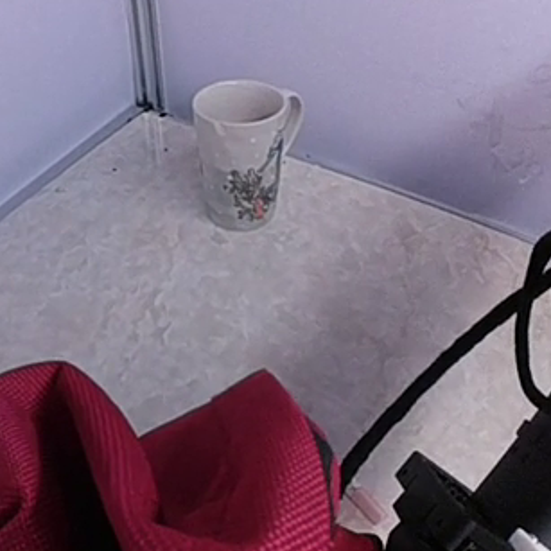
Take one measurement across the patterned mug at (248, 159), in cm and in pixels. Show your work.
Real size ≈ 15.6 cm
Edges: (248, 81), (248, 228)
Apparent size = 228 − 81 = 147 px
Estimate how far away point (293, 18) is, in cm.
72.4
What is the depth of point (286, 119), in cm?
61.1
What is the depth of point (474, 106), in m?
0.663
